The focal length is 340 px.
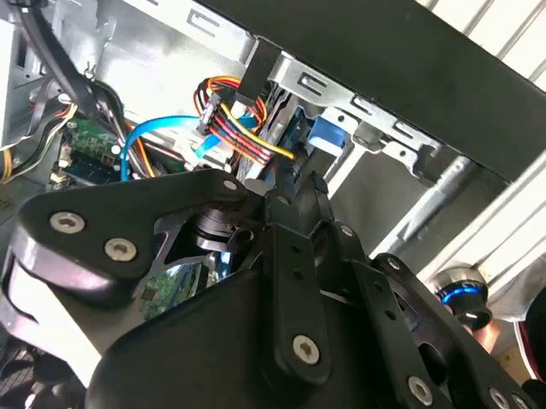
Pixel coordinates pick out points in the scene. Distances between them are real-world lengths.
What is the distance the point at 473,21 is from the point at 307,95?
236 millimetres

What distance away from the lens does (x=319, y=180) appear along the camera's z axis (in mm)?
156

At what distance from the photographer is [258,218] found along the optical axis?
113mm

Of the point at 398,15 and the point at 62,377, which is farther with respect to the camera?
the point at 62,377

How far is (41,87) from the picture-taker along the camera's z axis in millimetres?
217

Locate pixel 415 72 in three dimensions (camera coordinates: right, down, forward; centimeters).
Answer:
(5.5, -5.0, 12.9)

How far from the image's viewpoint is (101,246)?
0.067 meters

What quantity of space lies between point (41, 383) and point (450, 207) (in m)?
0.396

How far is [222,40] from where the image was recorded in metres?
0.127

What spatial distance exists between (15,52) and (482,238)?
1.478 ft

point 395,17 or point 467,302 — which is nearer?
point 395,17

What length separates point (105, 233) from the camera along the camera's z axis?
0.070m

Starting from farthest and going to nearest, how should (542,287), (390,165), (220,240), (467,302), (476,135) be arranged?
(542,287) → (467,302) → (390,165) → (476,135) → (220,240)

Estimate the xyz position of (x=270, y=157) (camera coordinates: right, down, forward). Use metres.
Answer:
(0.000, -0.023, 0.167)

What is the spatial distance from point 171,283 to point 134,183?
1.140ft

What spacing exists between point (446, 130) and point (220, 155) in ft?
0.738

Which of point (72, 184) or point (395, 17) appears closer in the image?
point (395, 17)

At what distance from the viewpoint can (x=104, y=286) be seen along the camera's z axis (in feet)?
0.207

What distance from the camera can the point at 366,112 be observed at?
14.2 cm

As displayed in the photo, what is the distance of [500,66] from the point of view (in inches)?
5.04

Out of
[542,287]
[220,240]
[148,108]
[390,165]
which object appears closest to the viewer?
[220,240]

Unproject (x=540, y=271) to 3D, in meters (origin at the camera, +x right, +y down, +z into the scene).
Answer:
(0.527, 0.134, 0.655)

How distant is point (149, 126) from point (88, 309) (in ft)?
0.462
